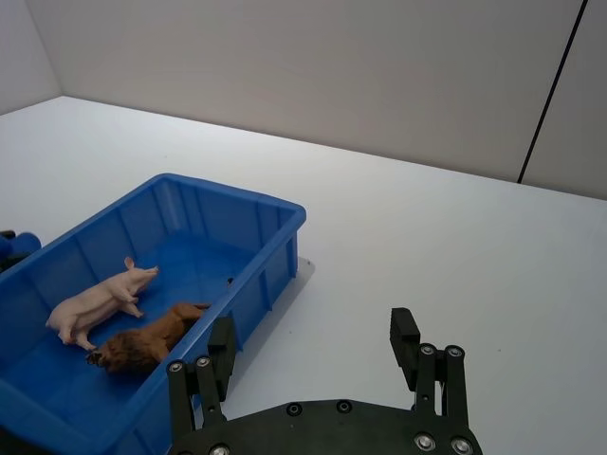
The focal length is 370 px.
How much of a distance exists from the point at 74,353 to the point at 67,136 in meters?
0.494

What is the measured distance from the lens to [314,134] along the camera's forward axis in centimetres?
59.9

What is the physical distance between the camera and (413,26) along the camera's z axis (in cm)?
45.0

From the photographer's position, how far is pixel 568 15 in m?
0.381

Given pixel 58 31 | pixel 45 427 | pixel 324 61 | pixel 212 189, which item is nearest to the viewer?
pixel 45 427

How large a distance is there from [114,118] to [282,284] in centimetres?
55.7

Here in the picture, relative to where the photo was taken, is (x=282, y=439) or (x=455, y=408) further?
(x=455, y=408)

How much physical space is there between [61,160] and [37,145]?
0.090 meters

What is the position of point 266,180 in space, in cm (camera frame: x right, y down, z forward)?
(-4.9, -6.5, 51.7)

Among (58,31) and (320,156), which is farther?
(58,31)

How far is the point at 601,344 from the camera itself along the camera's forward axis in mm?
295

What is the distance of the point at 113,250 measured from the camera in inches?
14.01

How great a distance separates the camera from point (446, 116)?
49.0cm

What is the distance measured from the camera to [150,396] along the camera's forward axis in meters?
0.201

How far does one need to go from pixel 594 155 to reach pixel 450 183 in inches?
6.30

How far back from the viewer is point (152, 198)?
386mm

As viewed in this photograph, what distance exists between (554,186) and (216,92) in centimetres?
52.9

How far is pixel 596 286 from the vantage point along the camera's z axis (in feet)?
1.120

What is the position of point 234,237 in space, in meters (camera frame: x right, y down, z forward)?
(-0.070, 0.010, 0.395)

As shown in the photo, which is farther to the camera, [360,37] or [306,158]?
[306,158]

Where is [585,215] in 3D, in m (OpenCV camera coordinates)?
(0.327, -0.014, 0.425)

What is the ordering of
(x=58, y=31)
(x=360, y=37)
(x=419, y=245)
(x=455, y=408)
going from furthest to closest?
(x=58, y=31), (x=360, y=37), (x=419, y=245), (x=455, y=408)

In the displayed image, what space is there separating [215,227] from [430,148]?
0.320 metres
